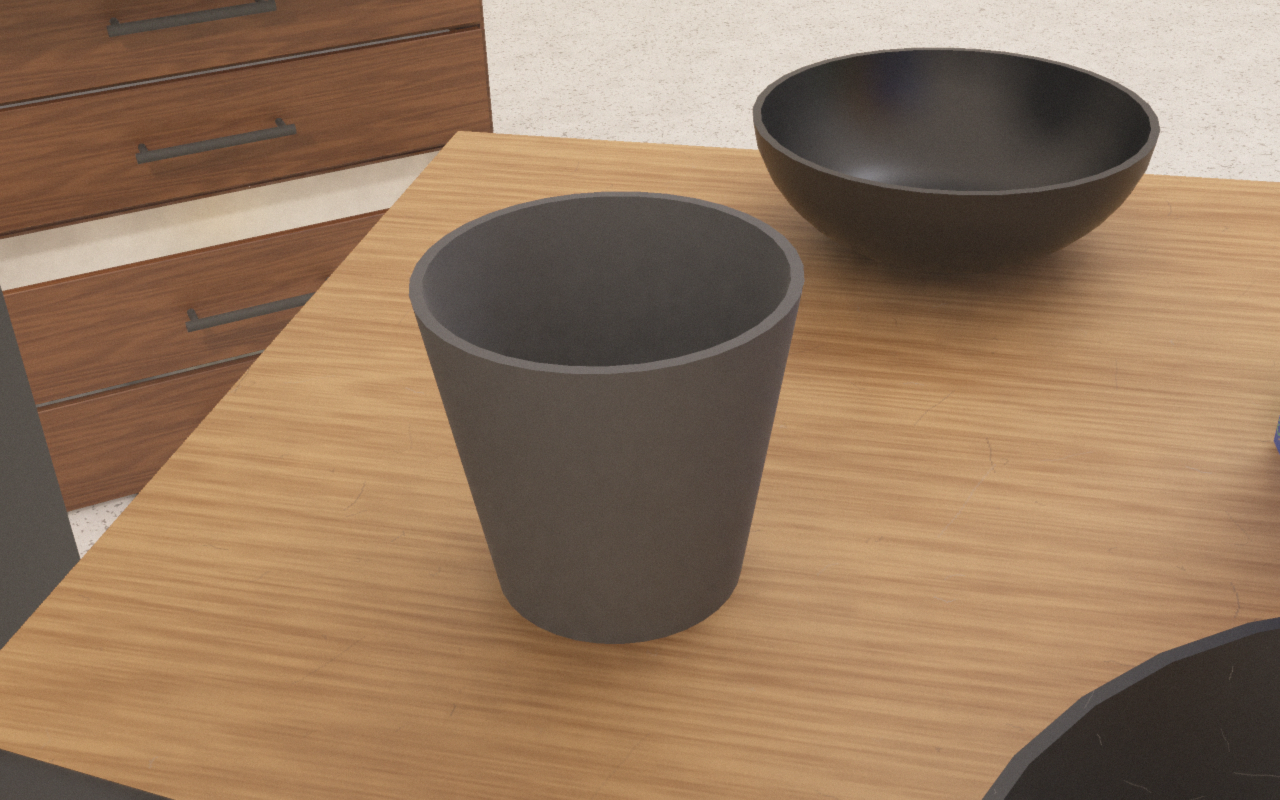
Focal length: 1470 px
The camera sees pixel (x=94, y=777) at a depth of 23 centimeters.
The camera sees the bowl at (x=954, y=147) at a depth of 57 centimeters.
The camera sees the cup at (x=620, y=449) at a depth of 31 centimeters.
